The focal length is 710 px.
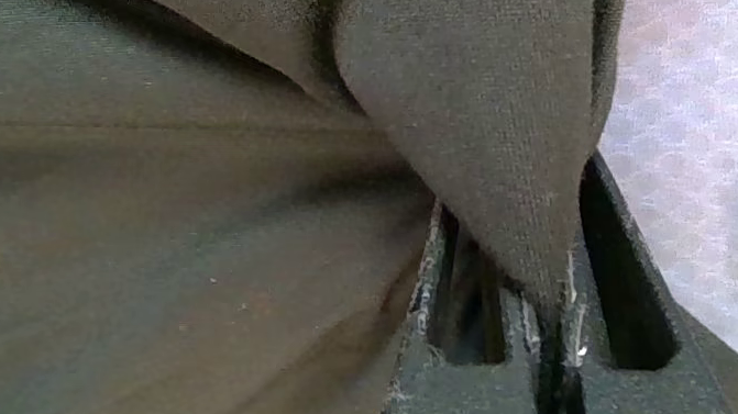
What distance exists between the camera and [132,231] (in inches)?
7.84

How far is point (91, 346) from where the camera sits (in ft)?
0.683

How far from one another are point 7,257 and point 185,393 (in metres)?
0.060

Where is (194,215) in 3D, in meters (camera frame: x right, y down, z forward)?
(-0.045, 0.002, 0.194)

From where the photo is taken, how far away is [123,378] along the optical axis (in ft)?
0.686

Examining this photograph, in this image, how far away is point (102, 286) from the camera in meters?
0.205

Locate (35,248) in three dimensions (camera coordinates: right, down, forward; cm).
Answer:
(-8.6, 1.0, 19.7)

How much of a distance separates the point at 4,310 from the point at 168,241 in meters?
0.047

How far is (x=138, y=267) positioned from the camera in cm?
20.3

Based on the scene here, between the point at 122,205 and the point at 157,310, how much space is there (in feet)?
0.100

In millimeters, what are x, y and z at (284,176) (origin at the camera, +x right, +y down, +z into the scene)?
(-22, -9, 191)

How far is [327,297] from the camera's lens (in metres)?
0.199

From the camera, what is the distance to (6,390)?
0.206 m

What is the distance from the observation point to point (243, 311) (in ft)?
0.668

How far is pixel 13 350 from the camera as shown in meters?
0.207

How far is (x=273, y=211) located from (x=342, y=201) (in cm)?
1.8
